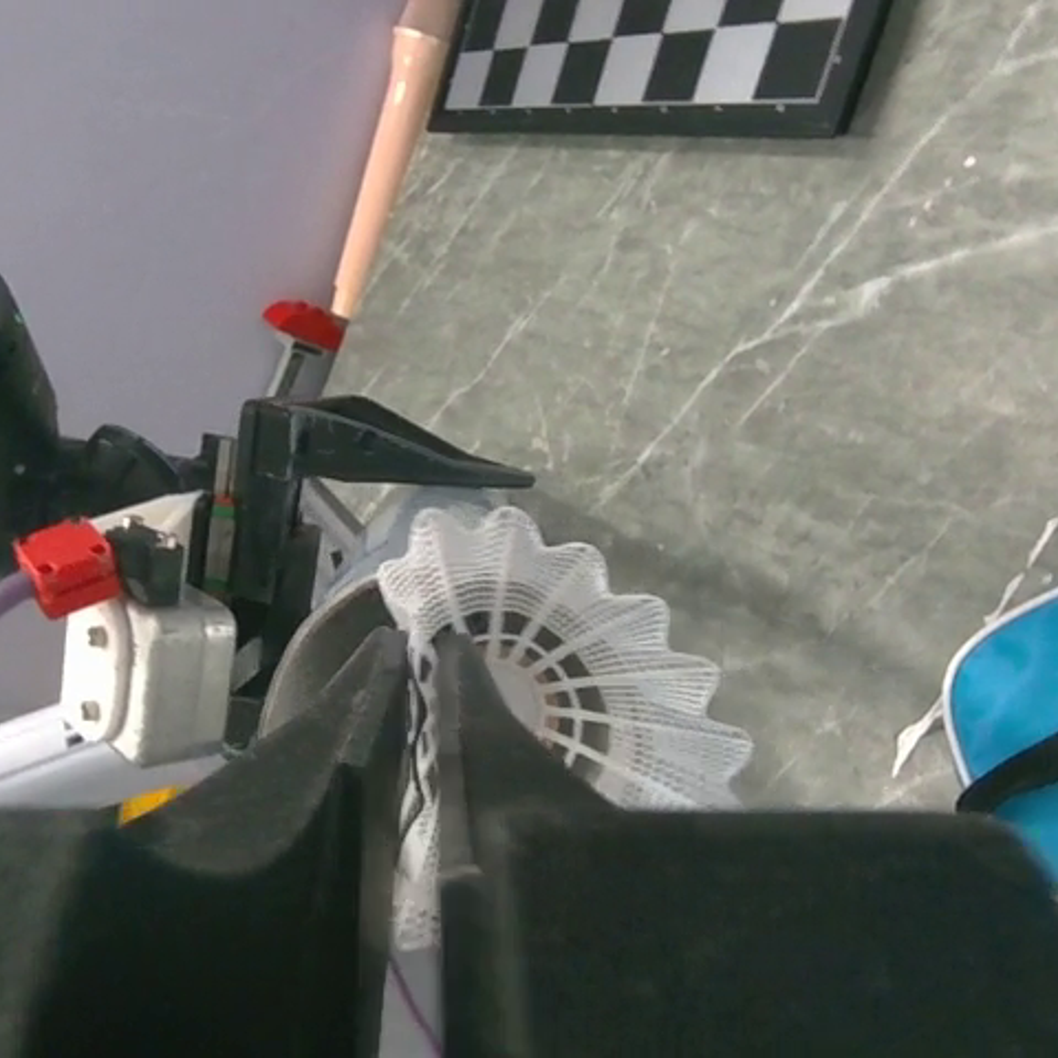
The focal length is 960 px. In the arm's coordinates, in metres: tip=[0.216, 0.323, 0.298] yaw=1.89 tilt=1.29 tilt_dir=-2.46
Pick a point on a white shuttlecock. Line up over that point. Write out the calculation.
White shuttlecock: pixel (613, 695)
Spot straight below the gripper: (608, 662)
Offset right in the picture ≈ -0.002 m
Offset up in the picture ≈ -0.006 m
Picture right, in the arm's axes = (cos(yaw), sin(yaw)) = (cos(1.89), sin(1.89)) = (-0.314, 0.949)
Picture up, in the arm's axes = (-sin(yaw), cos(yaw)) = (-0.949, -0.314)
Move = offset right · picture right + offset up · picture up = -0.002 · (-0.314, 0.949) + (-0.006) · (-0.949, -0.314) = (0.006, 0.000) m
Goal = tip + move = (0.216, 0.323) + (0.006, 0.000) = (0.222, 0.323) m
Length of the move = √(0.006² + 0.000²) = 0.006 m
Lined up before moving (within 0.02 m)? 0.006 < 0.02, so yes
